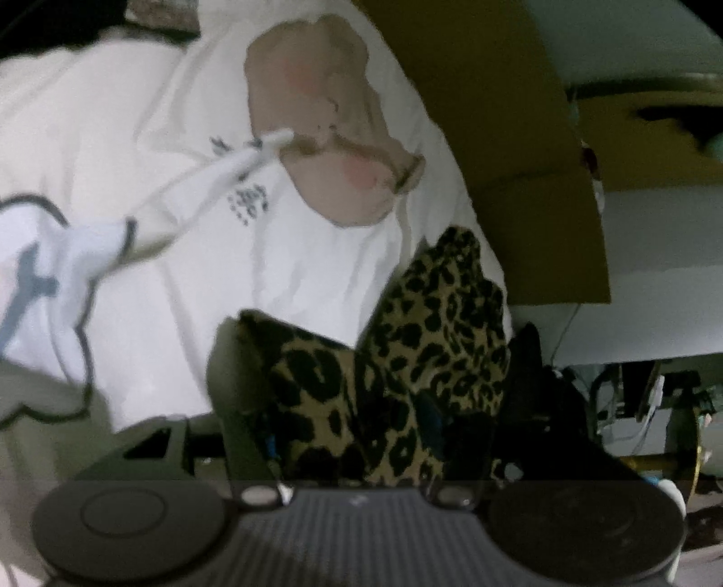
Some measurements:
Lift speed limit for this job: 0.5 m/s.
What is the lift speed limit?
0.5 m/s

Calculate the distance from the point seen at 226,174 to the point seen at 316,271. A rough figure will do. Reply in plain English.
Around 9 cm, point to point.

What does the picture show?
A dark gripper is at a leopard-print cloth lying on white printed fabric, with brown panels and clutter off to the right.

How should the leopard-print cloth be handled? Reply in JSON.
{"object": "leopard-print cloth", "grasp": "pinch a raised fold", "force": "gentle", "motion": "lift slowly", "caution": "avoid catching the white fabric beneath"}

